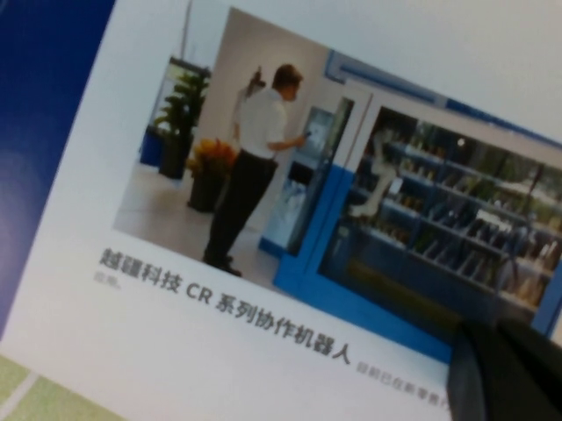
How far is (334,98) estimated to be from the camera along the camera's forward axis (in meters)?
0.119

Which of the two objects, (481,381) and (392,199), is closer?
(481,381)

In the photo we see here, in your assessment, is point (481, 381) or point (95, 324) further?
point (95, 324)

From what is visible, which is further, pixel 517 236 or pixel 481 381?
pixel 517 236

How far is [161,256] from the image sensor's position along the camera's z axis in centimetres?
12.3

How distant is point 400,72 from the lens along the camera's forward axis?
118 mm

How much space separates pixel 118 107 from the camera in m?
0.124

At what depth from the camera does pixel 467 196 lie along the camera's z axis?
0.115m

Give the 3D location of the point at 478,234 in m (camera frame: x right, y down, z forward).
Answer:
(0.043, 0.003, 0.115)

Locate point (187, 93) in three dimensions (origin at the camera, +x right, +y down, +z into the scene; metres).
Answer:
(-0.021, -0.030, 0.123)

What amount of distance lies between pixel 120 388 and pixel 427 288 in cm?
7.3

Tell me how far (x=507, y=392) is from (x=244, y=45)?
8.9 centimetres

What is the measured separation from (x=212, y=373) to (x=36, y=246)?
5.1cm

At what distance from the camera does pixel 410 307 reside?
0.116m

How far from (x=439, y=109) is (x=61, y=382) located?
0.106 meters

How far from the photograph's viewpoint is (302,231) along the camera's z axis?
11.9cm

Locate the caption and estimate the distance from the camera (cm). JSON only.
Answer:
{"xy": [223, 302], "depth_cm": 12.1}

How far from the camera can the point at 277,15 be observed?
4.76 inches
